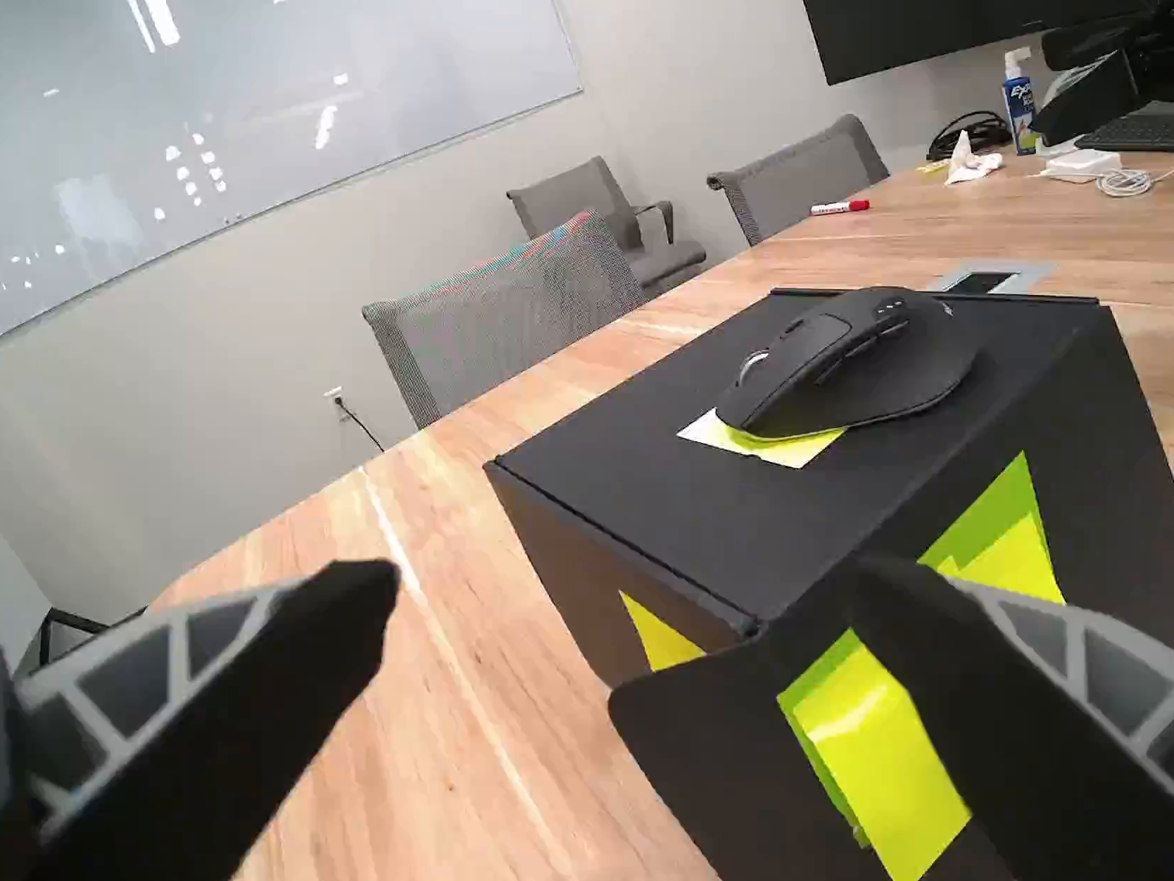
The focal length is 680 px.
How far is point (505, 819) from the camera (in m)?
0.33
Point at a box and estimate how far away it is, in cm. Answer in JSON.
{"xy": [686, 559], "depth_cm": 22.6}
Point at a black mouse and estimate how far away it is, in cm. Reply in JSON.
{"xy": [792, 389], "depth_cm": 26.9}
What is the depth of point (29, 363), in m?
2.05
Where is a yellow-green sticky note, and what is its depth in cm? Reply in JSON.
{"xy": [855, 724], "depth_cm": 19.1}
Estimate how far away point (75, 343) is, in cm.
211.1
